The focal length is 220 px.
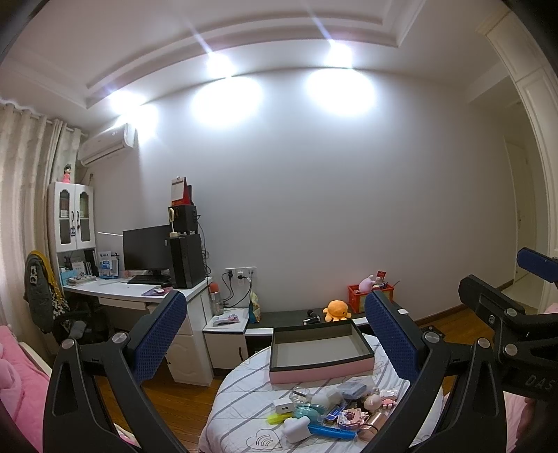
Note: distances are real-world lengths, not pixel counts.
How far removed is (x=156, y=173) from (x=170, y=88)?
0.894m

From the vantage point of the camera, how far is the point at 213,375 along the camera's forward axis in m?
1.293

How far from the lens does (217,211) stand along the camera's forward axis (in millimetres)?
1659

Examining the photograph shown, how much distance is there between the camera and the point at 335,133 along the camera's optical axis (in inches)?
62.44

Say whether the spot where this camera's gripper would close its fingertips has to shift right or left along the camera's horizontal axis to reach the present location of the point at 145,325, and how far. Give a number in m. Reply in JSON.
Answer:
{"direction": "left", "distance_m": 0.055}

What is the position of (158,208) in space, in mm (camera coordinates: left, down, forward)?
(1021, -185, 1699)

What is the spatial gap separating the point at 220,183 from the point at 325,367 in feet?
4.950

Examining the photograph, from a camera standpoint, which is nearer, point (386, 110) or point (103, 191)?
point (386, 110)

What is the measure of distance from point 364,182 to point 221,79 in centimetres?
162.0

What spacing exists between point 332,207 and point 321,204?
8.7 centimetres

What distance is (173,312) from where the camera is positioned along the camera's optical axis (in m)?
0.094

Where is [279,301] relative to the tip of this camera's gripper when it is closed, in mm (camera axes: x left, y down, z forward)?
(-44, 536, 1511)

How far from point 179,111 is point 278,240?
1516mm

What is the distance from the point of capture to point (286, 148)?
1614 mm

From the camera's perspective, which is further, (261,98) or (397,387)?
(261,98)

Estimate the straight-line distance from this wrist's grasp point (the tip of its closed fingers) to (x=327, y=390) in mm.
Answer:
465

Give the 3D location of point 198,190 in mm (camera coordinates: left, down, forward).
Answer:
(615, -321, 1667)

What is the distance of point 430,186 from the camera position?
1.538m

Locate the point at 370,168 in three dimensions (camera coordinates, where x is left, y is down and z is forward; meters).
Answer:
(-0.786, -0.497, 1.575)

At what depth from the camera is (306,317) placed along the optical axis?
1.471 m

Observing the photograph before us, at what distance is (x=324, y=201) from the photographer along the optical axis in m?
1.605

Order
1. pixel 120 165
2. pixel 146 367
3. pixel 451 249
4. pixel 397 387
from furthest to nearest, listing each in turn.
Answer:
1. pixel 120 165
2. pixel 451 249
3. pixel 397 387
4. pixel 146 367

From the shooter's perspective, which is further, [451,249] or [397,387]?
[451,249]

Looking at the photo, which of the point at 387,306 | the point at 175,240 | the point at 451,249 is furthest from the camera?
the point at 451,249

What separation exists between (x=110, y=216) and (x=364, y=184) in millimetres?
2429

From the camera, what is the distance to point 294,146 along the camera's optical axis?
161.0cm

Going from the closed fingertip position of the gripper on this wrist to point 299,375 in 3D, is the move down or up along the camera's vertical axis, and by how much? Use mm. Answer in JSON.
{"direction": "down", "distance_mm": 330}
